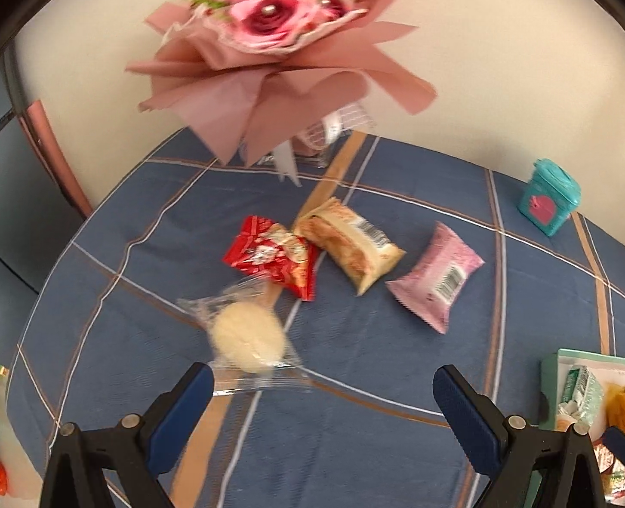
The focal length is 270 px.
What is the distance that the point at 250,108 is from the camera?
0.232 m

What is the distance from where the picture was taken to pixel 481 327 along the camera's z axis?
0.206 meters

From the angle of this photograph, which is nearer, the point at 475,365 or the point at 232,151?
the point at 475,365

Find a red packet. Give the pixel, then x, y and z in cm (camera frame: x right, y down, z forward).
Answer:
[274,255], at (-3.3, 0.1, 22.6)

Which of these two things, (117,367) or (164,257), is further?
(164,257)

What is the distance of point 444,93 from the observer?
314 mm

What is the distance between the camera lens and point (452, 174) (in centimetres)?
34.6

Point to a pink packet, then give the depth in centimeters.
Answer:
[437,277], 20.6 centimeters

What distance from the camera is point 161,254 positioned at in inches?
11.10

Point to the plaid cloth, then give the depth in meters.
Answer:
(360, 479), 0.140 meters

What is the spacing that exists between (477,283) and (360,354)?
14.6 cm

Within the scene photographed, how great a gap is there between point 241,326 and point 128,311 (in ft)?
0.556

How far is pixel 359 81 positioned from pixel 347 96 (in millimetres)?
17

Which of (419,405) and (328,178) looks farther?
(328,178)

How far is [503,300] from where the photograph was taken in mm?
220

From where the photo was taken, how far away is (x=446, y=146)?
378 mm

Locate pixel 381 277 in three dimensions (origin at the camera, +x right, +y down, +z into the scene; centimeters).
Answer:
(6.6, 2.2, 24.5)

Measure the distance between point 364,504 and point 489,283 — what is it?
24.1cm

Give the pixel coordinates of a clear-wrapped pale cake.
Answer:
[248, 339]

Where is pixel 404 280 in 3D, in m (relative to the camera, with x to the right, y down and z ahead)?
(0.078, 0.022, 0.216)

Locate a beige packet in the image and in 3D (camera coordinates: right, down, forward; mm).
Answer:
[351,242], at (34, -10, 228)

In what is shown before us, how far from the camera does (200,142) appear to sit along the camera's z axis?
1.488 feet
